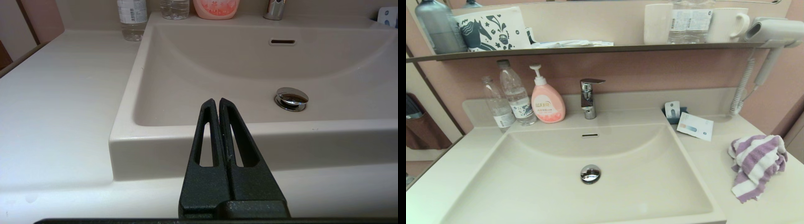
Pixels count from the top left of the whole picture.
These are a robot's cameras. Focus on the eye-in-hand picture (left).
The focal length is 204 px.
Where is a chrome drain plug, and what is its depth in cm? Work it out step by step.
Position in the image: (291, 98)
Endpoints: (276, 93), (306, 105)
Size in pixels = sqrt((306 - 276)^2 + (105 - 93)^2) = 32 px
Real size: about 6.5 cm
Depth = focal length * real size / size in pixels = 204 * 6.5 / 32 = 41.4 cm
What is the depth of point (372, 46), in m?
0.47
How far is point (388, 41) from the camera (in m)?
0.47
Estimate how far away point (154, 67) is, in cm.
30.7
